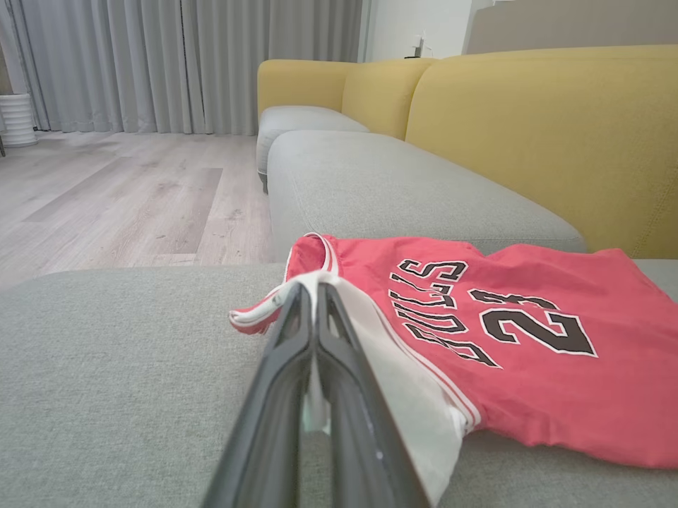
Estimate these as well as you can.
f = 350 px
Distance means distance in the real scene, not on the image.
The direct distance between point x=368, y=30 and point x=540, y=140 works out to 2.74m.
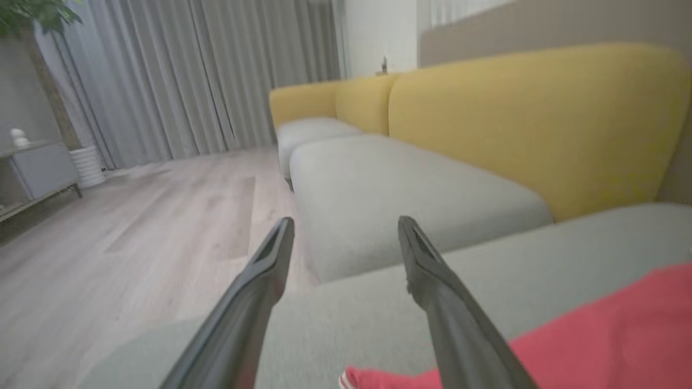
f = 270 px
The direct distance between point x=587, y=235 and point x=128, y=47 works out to 3.92m.
